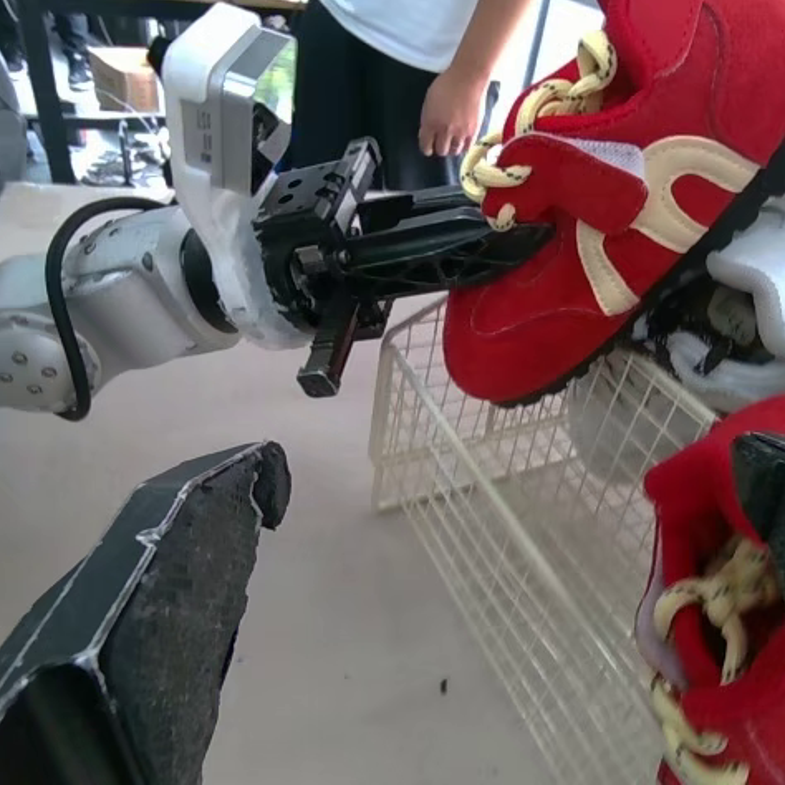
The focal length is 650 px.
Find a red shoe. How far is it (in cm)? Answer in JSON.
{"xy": [654, 146], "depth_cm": 17.7}
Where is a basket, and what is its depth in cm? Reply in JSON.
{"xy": [537, 496], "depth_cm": 37.4}
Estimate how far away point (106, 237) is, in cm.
25.7
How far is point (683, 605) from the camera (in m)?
0.148
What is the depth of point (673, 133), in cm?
17.5
